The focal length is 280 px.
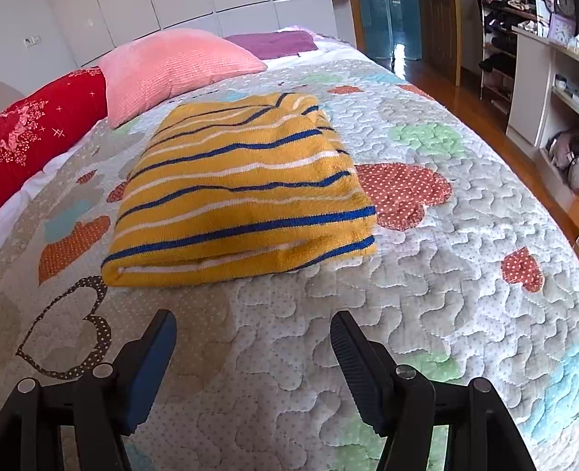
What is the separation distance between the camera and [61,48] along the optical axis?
51.80 inches

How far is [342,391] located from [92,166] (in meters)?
0.517

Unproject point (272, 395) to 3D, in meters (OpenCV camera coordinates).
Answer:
(-0.007, 0.088, 0.139)

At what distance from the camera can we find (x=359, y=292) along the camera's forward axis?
178 millimetres

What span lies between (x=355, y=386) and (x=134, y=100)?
2.185 feet

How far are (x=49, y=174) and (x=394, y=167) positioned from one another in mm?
628

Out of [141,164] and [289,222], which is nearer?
[289,222]

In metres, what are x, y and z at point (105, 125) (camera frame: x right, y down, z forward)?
(-0.443, -0.277, 0.554)

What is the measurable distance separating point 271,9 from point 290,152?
202.4 cm

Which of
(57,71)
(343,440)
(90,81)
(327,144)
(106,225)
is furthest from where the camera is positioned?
(57,71)

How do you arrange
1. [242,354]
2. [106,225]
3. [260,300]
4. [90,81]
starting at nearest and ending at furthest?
[242,354]
[260,300]
[106,225]
[90,81]

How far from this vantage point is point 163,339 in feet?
0.307

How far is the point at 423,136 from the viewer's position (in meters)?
0.291

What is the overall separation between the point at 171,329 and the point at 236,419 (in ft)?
0.232

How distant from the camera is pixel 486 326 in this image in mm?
143

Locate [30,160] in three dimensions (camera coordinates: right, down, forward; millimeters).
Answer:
(-583, -179, 428)

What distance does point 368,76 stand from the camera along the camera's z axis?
487 millimetres

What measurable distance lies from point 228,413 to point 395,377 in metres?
0.104

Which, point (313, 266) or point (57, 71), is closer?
point (313, 266)

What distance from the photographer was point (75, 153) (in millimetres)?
478

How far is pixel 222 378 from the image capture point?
0.148 metres

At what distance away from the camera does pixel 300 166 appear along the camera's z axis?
0.213 m
